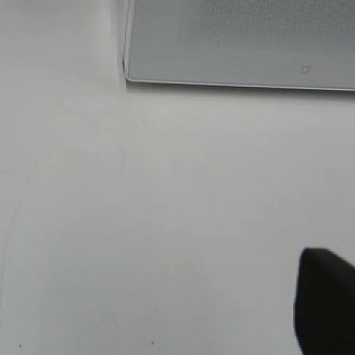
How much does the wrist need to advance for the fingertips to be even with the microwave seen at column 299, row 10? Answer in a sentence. Counting only the direction the gripper points, the microwave seen at column 299, row 10 is ahead of the jaw tips by 38.0 centimetres.
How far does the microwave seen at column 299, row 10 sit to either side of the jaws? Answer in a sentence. The left/right displacement of the microwave seen at column 299, row 10 relative to the tool tip is 14.9 centimetres to the right.
